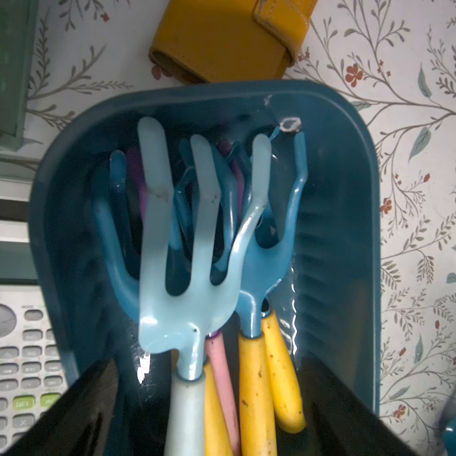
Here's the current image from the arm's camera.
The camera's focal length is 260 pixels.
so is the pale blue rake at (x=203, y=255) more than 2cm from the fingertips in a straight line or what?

Yes

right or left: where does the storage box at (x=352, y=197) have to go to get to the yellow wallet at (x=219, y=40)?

Left

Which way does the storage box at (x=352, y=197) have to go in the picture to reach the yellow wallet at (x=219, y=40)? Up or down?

Up

